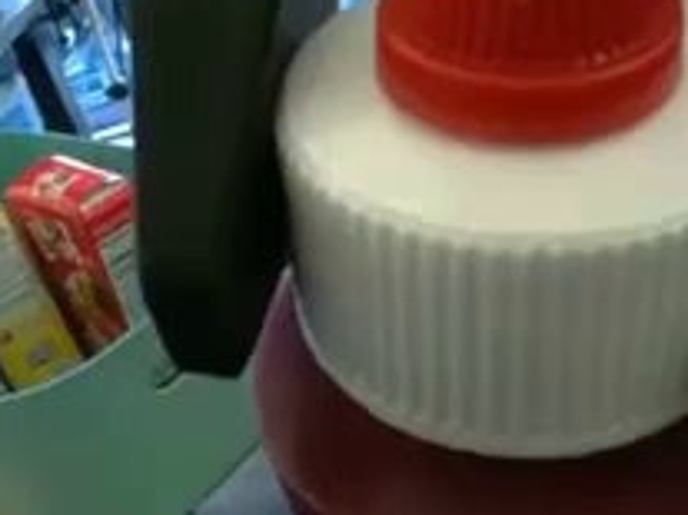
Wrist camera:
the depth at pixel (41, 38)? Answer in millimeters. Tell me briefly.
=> The camera is separated from pixel (41, 38) by 2143 millimeters.
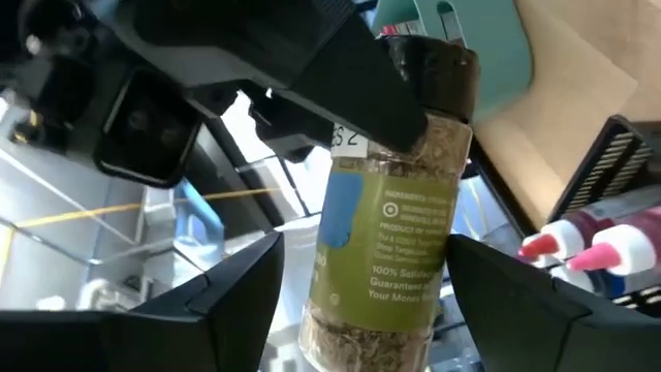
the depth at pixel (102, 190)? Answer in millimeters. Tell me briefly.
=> The camera is separated from pixel (102, 190) by 3033 millimeters.
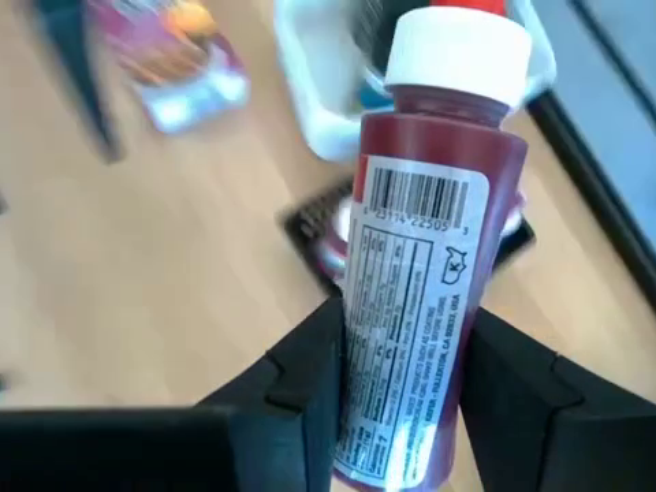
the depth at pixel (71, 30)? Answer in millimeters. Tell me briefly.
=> The camera is separated from pixel (71, 30) by 169 millimeters.
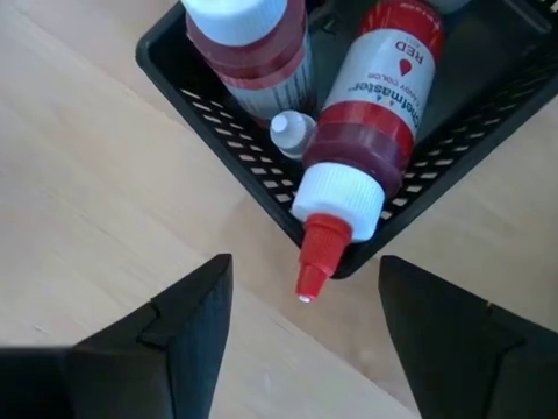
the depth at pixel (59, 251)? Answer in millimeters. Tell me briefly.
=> The camera is separated from pixel (59, 251) by 197 millimeters.
